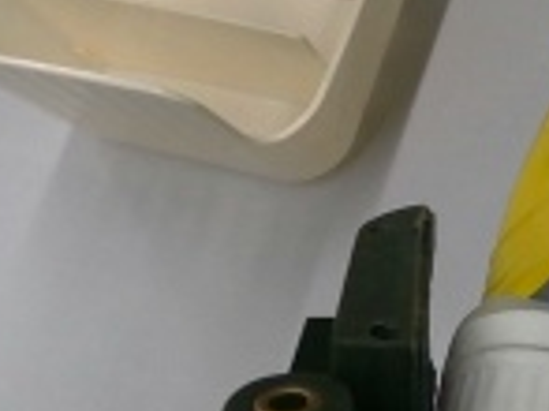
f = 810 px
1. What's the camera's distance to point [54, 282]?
Close to 13.4 inches.
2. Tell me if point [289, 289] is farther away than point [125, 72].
nope
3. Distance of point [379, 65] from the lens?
Point [379, 65] sits about 11.9 inches away.
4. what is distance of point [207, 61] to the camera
The camera is 12.3 inches from point [207, 61].
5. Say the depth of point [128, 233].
13.2 inches or so.
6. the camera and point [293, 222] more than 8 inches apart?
yep
